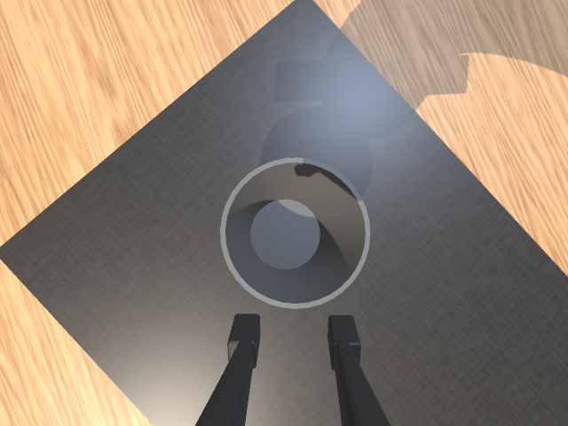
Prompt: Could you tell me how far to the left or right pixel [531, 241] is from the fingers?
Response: Right by 203 mm.

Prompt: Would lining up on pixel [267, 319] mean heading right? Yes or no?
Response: No.

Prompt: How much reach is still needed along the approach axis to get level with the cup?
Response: 165 mm.

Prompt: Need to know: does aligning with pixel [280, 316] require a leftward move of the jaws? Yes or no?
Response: Yes.

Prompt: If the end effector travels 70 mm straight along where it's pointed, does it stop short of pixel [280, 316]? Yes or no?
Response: Yes.

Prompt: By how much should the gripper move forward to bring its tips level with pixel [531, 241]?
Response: 187 mm.

